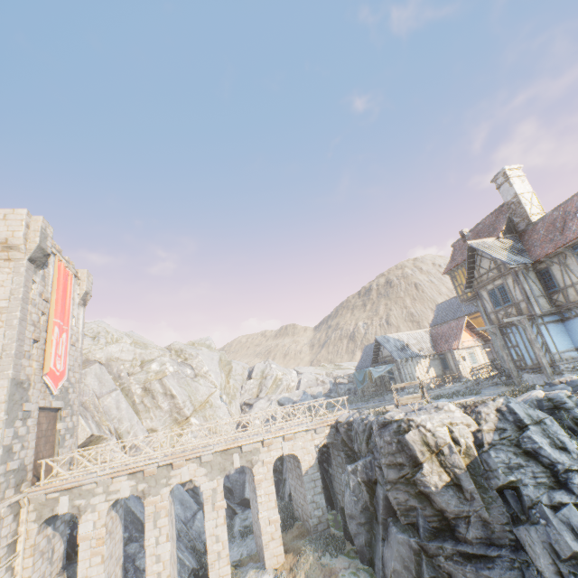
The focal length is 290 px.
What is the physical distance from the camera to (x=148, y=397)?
3144 centimetres

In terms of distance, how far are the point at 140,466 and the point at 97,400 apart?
1314 centimetres

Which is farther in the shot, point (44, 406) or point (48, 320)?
point (48, 320)

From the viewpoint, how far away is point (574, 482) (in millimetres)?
9617

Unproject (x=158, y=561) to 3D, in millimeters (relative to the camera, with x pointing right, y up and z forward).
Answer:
(-6756, -14096, 14961)

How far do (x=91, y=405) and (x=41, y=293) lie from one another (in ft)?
41.6

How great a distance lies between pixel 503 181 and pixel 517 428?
18070 millimetres

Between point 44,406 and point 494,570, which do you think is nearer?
point 494,570

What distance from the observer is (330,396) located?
39.9 metres

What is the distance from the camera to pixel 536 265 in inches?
696

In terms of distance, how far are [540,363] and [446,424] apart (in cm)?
926

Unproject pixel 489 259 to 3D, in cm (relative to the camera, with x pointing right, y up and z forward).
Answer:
(1380, 202, 1994)

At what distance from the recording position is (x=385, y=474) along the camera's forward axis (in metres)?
13.7

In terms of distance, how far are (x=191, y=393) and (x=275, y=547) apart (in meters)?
21.0

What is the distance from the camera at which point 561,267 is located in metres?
16.3

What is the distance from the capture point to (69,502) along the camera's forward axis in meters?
14.9

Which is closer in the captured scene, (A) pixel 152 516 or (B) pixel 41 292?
(A) pixel 152 516

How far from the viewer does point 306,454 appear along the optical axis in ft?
61.4

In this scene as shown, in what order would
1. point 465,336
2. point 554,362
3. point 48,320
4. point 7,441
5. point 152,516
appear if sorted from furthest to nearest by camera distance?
point 465,336, point 48,320, point 554,362, point 152,516, point 7,441

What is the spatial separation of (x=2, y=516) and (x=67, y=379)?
8.83m

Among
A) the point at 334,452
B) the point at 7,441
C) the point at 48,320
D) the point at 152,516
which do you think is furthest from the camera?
the point at 334,452

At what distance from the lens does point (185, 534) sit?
73.7 feet

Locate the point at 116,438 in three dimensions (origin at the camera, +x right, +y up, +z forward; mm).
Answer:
(-14929, -12970, 25078)
